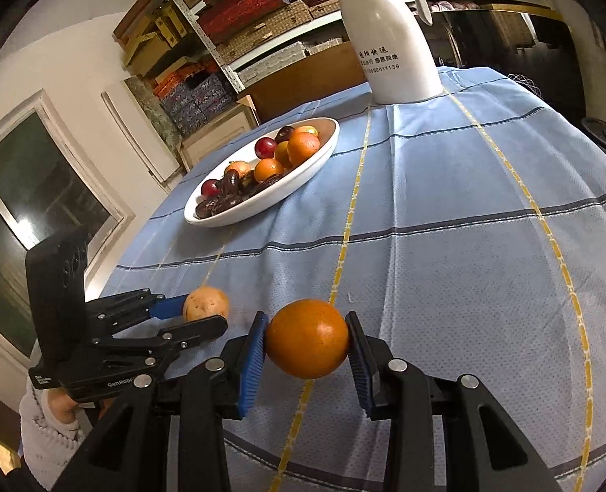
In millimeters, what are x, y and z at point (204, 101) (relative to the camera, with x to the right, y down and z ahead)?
(-632, -937, 1311)

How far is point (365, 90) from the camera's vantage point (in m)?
0.508

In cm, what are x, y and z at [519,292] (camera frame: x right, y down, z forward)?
(12.0, 2.4, 9.7)

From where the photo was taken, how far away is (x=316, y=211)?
244mm

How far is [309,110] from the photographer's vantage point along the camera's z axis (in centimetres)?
59.0

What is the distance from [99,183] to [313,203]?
1.519 meters

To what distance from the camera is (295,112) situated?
0.633 m

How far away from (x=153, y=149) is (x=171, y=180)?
10.40 inches

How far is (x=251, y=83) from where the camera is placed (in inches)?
45.69

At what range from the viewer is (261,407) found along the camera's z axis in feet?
0.412

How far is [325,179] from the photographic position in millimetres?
283

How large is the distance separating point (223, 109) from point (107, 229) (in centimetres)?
103.7

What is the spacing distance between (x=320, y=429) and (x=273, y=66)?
1.440 metres

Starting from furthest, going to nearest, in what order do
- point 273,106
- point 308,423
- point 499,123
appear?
point 273,106, point 499,123, point 308,423

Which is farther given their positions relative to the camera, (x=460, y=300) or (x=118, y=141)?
(x=118, y=141)

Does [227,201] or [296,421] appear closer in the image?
[296,421]

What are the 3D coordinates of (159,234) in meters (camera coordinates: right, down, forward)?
(-0.309, -0.027, 0.471)

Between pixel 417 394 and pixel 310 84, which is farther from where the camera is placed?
pixel 310 84

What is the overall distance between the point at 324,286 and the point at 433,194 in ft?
0.387

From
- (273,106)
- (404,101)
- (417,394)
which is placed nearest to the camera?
(417,394)

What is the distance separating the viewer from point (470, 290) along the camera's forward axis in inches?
4.58

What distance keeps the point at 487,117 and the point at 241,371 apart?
360 mm

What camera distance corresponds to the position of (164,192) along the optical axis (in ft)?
4.740
